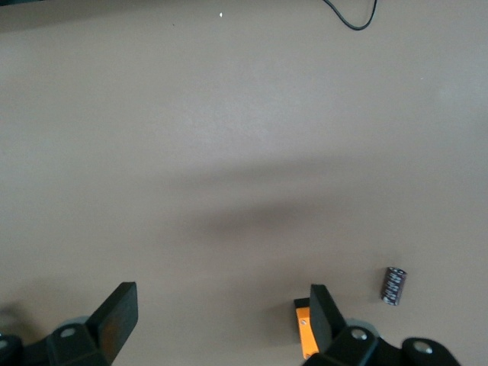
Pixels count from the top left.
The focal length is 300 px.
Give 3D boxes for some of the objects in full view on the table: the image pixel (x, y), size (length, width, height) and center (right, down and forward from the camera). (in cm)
1. black cylindrical battery: [394, 280], [6.5, 2.7, 2.9], [27.1, 18.7, 53.4] cm

